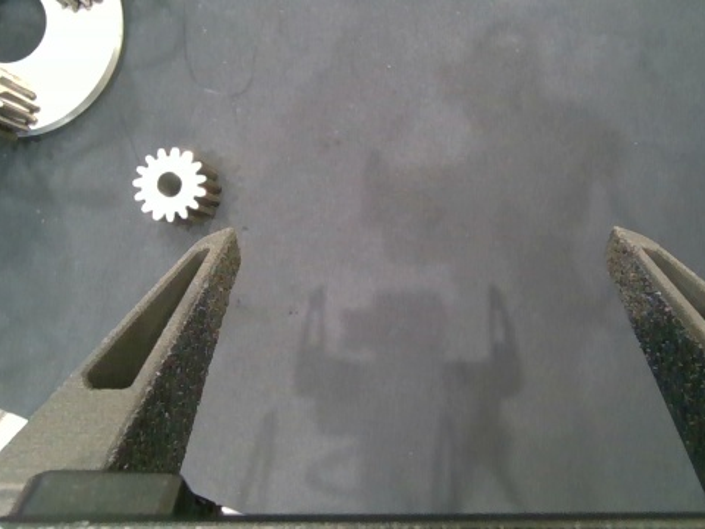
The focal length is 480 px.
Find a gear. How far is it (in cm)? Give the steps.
Location: (181, 191)
Endpoints: (134, 184), (216, 184)
Apparent size = 216 − 134 = 82 px
Physical size ≈ 4.5 cm
Distance = focal length × physical size / apparent size = 480 × 4.5 / 82 = 26.3 cm
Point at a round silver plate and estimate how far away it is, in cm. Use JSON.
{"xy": [66, 71], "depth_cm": 29.4}
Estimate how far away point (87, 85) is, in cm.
29.3
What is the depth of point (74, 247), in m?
0.30
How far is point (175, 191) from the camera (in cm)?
27.8
